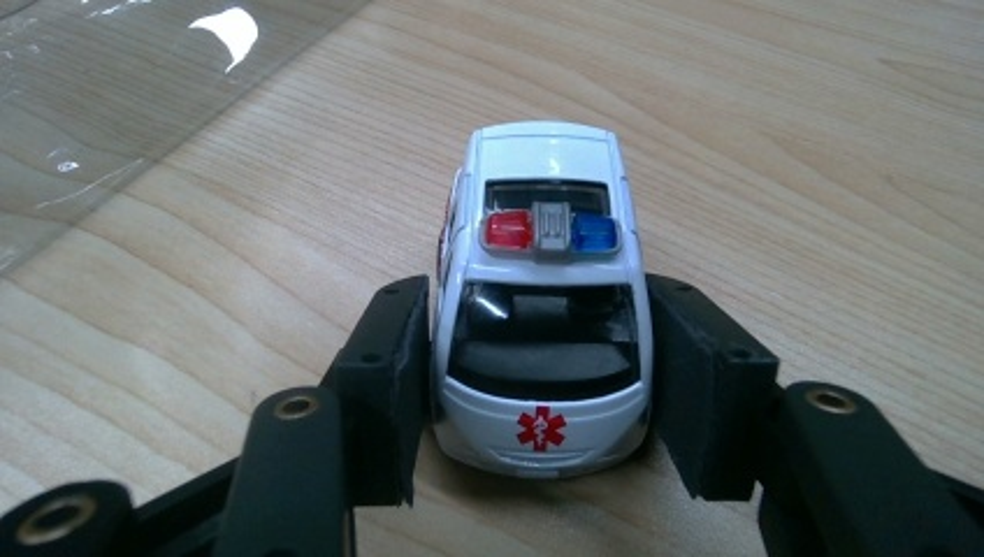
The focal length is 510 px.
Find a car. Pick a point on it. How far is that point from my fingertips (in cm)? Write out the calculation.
Where the fingertips would meet: at (530, 317), depth ≈ 11.2 cm
Car: at (541, 335), depth ≈ 8.0 cm
Ahead = object depth − fingertip depth = 8.0 − 11.2 = -3.2 cm
Right of the fingertips ≈ -0.1 cm
Down from the fingertips ≈ 0.1 cm
Total distance = √(ahead² + right² + down²) = √((-3.2)² + (-0.1)² + 0.1²) = 3.2 cm
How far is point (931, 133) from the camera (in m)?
0.149
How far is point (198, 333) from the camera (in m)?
0.116
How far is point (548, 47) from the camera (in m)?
0.171
